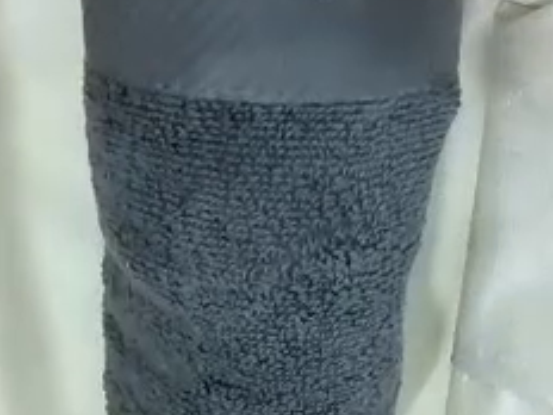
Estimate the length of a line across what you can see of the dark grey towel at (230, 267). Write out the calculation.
True size ≈ 6.7 cm
Edge pixels: (104, 272), (411, 262)
Size in pixels = √((411 − 104)² + (272 − 262)²) = 307 px
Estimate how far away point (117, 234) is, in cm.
17.7
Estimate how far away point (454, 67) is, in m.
0.174
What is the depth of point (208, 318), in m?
0.175
